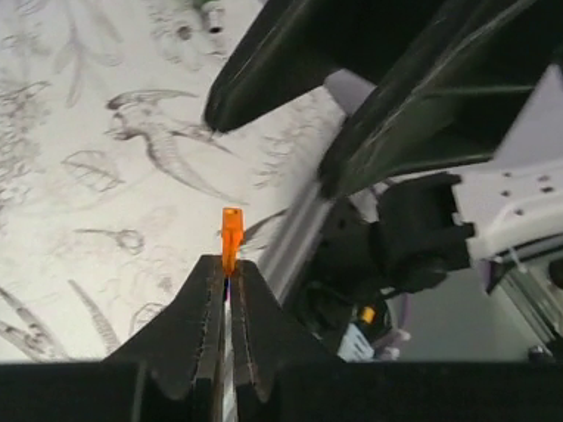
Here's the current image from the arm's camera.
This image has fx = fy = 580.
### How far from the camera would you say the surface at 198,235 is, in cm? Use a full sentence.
The estimated depth of the surface at 198,235 from the camera is 47 centimetres.

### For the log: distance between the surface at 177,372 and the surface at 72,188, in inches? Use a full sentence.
Taking depth into account, the surface at 177,372 and the surface at 72,188 are 14 inches apart.

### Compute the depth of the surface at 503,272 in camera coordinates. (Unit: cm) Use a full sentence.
Measured from the camera, the surface at 503,272 is 85 centimetres away.

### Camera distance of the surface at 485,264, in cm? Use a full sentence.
From the lens, the surface at 485,264 is about 86 centimetres away.

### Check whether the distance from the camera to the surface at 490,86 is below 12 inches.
yes

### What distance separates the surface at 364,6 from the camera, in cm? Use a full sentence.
The camera is separated from the surface at 364,6 by 19 centimetres.

